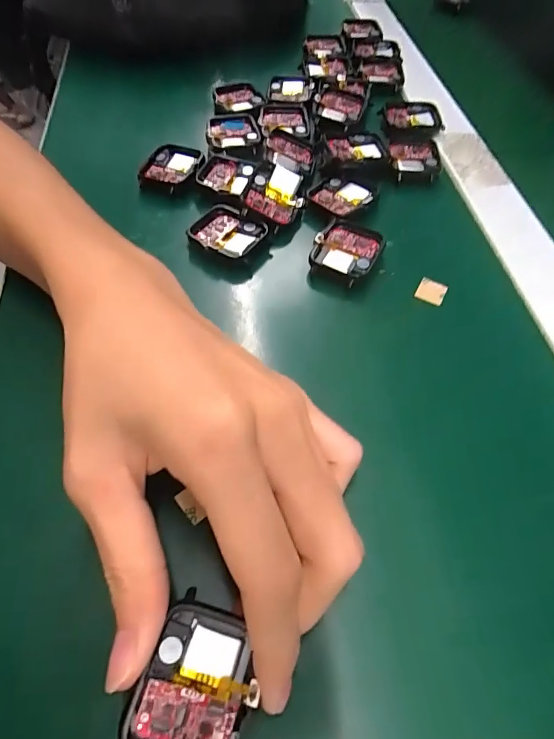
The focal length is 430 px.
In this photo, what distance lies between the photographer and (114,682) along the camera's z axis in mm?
123

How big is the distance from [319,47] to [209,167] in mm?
202

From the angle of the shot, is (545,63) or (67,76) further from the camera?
(545,63)

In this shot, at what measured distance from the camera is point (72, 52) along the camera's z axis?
435mm

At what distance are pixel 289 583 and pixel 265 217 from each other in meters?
0.212

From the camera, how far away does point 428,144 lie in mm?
317

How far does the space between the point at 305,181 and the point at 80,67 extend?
345 millimetres

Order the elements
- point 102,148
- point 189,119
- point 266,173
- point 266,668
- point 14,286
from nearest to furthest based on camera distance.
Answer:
point 266,668 → point 14,286 → point 266,173 → point 189,119 → point 102,148

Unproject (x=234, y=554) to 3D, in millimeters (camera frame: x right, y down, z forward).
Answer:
(-12, 53, 123)

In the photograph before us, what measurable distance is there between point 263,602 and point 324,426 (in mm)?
73

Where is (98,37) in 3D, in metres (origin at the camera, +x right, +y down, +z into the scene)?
(-0.167, -0.310, 0.401)

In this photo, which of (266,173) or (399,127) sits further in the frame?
(399,127)

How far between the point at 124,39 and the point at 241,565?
18.47 inches

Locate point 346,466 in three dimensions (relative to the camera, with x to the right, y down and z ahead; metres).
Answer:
(0.028, 0.040, 0.174)

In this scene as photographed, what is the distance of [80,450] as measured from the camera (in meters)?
0.144

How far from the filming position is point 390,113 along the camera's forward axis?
0.341 meters

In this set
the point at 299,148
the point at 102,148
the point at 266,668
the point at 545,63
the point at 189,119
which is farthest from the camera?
the point at 545,63

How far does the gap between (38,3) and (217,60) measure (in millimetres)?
168

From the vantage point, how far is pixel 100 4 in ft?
1.265

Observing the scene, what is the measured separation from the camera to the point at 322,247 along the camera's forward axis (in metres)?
0.260

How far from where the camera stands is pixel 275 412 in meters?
0.136

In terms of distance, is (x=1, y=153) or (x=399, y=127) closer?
(x=1, y=153)

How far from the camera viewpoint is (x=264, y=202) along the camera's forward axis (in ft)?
0.903
